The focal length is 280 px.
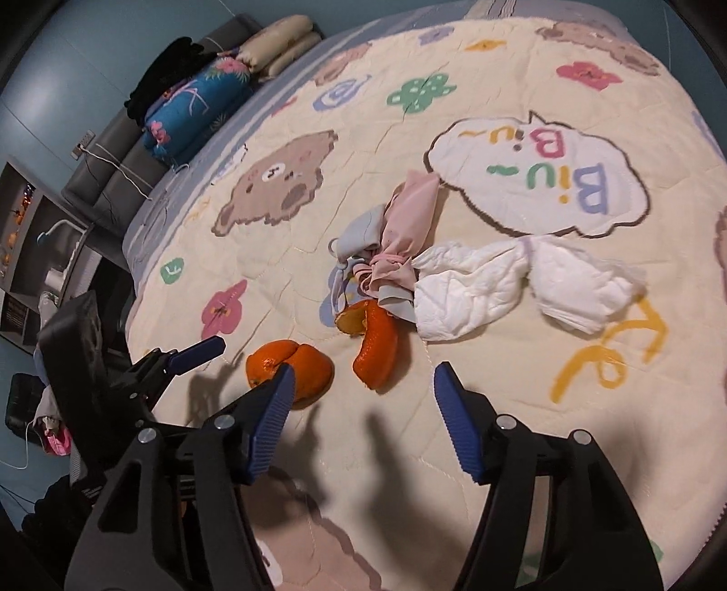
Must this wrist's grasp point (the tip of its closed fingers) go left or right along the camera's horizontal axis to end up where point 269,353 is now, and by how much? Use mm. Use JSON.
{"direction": "left", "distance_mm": 68}

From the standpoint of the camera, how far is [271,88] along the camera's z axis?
3.250 ft

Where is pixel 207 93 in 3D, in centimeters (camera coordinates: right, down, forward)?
(-76.3, -97.3, 92.5)

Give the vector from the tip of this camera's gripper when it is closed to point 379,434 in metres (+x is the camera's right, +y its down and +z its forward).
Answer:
(0.007, 0.046, 0.022)

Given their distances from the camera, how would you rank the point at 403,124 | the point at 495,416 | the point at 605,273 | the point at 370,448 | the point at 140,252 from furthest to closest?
the point at 140,252, the point at 403,124, the point at 370,448, the point at 605,273, the point at 495,416

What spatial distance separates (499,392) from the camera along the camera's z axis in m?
0.129

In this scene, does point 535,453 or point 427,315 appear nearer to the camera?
point 535,453

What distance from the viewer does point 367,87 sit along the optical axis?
1.192ft

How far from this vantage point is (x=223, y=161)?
70.3 cm

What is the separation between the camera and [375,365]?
15.2 centimetres

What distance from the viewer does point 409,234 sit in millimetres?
189

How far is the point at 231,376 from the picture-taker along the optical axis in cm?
23.2

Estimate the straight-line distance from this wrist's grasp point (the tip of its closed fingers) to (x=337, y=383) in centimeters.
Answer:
6.1

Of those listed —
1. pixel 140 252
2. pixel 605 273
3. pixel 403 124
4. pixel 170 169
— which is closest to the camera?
pixel 605 273

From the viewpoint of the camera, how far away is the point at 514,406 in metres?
0.121

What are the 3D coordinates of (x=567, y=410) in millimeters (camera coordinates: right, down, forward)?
(101, 58, 104)

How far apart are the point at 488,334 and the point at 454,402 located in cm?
6.8

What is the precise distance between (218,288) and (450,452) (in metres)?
0.305

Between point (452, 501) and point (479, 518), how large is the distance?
0.018m

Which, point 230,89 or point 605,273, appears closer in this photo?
point 605,273

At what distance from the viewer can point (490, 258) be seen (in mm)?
151

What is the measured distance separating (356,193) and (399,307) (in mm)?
147

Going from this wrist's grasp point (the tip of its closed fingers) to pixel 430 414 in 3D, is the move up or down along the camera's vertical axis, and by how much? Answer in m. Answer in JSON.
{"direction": "down", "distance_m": 0.030}

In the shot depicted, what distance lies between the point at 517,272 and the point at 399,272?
7.2 centimetres

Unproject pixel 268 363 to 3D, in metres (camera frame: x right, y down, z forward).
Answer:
(-0.067, 0.047, 0.179)

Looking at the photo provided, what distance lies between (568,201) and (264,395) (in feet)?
0.691

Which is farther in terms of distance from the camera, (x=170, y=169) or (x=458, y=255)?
(x=170, y=169)
